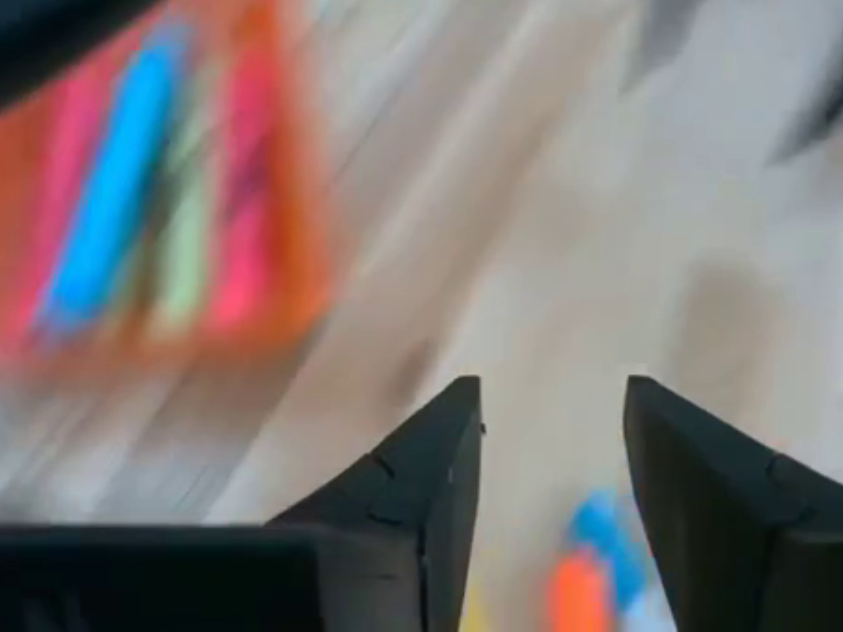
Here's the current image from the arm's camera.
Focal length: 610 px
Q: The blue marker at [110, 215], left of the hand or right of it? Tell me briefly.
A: The blue marker at [110, 215]? left.
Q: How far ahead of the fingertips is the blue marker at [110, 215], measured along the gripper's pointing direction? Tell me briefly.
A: It's 93 millimeters.
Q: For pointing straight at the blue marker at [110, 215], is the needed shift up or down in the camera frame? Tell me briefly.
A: Looks like up.
